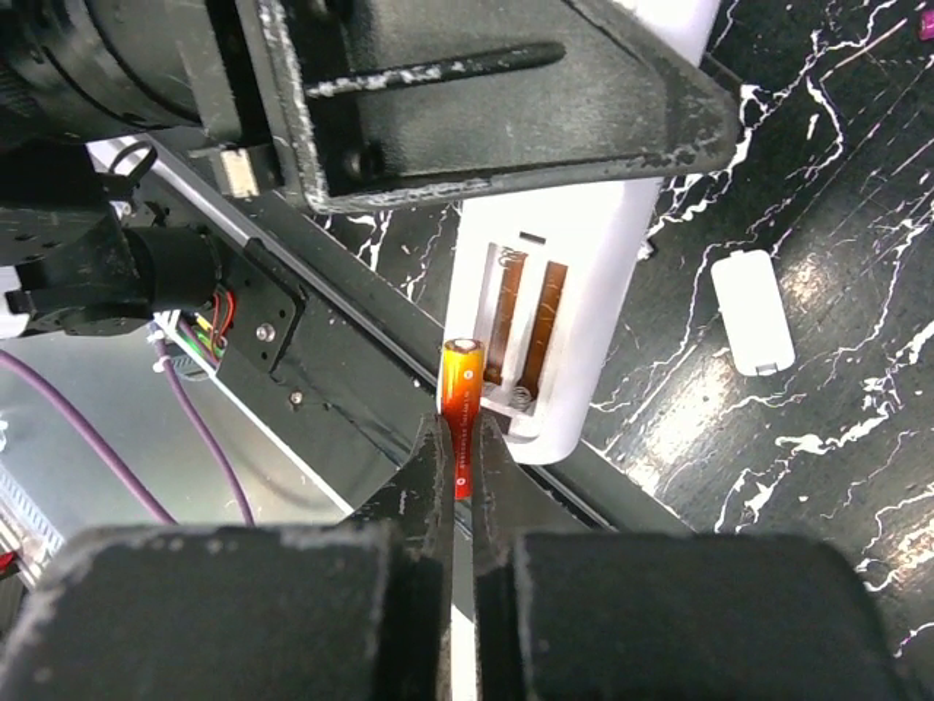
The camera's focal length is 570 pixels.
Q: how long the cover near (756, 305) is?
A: About 64 mm
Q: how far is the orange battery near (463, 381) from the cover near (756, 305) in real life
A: About 210 mm
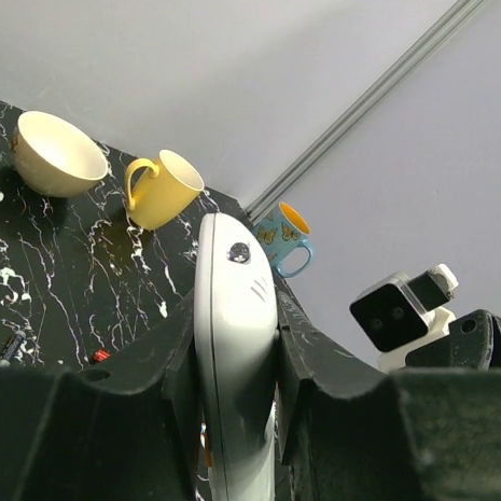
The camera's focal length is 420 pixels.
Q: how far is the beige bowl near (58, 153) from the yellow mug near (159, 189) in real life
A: About 136 mm
